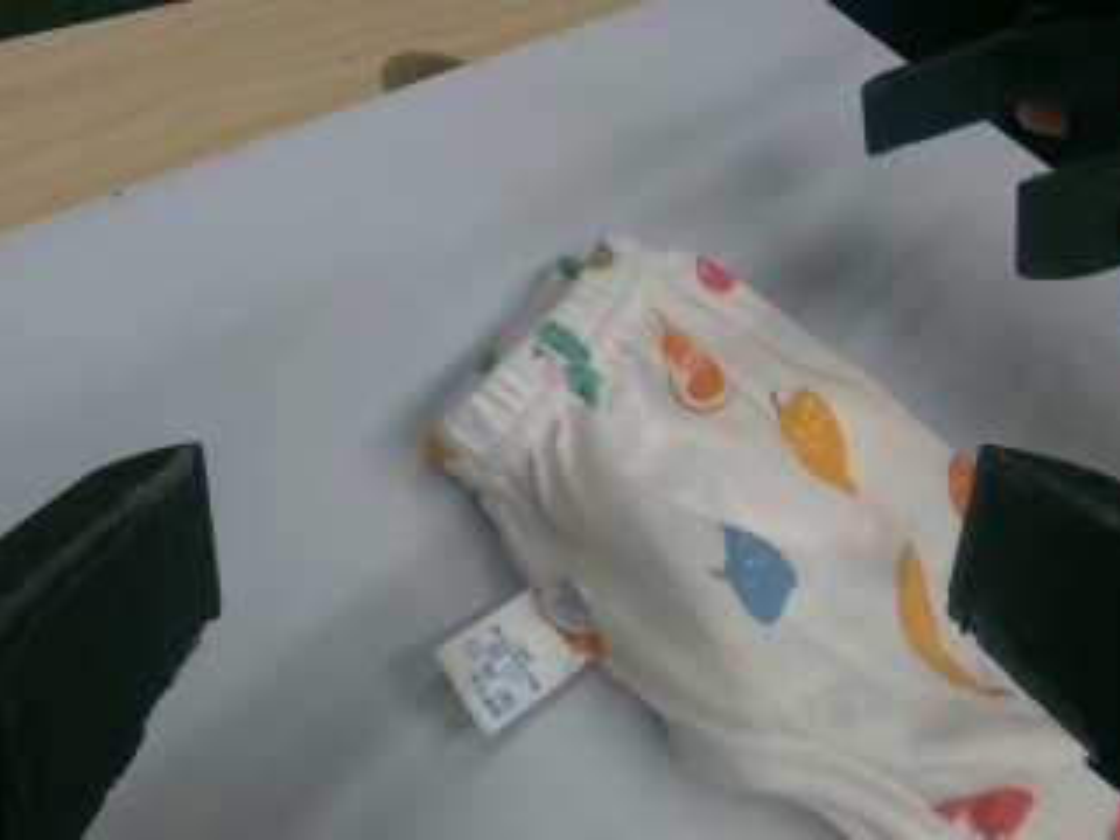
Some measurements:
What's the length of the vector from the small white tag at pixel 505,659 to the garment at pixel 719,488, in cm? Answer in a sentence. As the crow flies, the small white tag at pixel 505,659 to the garment at pixel 719,488 is 7 cm.
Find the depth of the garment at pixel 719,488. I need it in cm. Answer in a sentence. The garment at pixel 719,488 has a depth from the camera of 19 cm.
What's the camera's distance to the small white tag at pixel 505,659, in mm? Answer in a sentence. The distance between the lens and the small white tag at pixel 505,659 is 161 mm.
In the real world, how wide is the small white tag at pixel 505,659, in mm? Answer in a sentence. The true width of the small white tag at pixel 505,659 is 26 mm.
